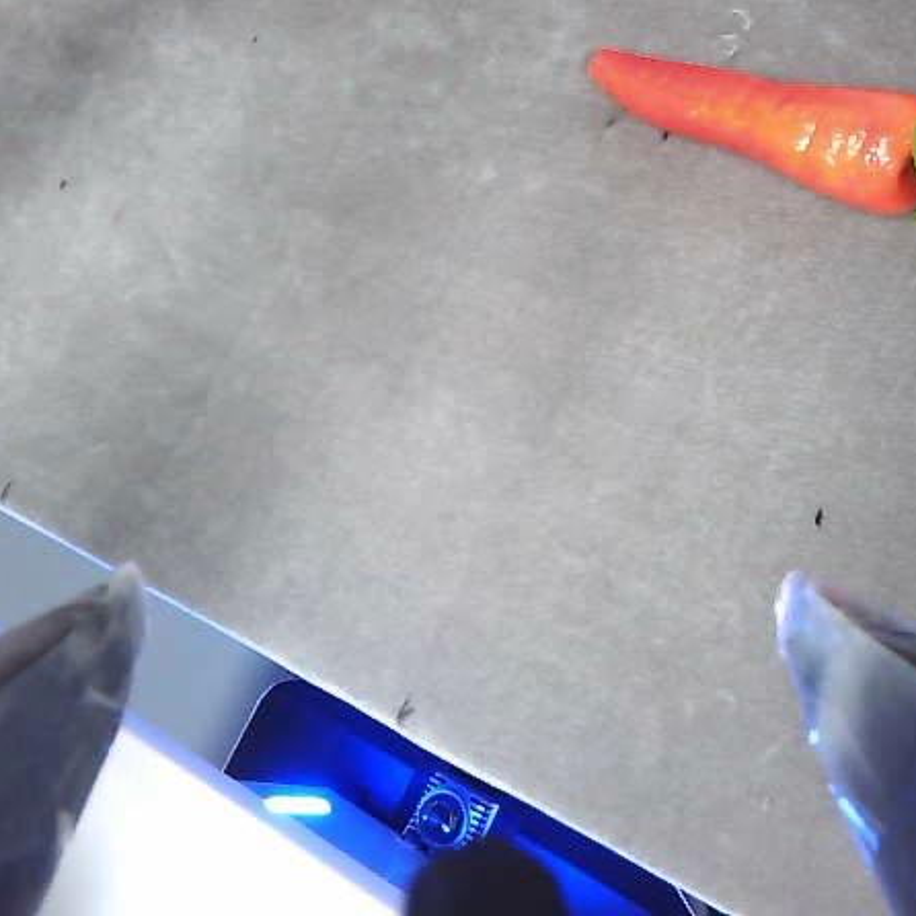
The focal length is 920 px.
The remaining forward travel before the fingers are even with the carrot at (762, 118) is 235 mm.
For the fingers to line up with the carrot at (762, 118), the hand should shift 106 mm to the right.
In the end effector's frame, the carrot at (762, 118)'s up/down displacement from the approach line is 53 mm up.
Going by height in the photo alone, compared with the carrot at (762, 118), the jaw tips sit lower.
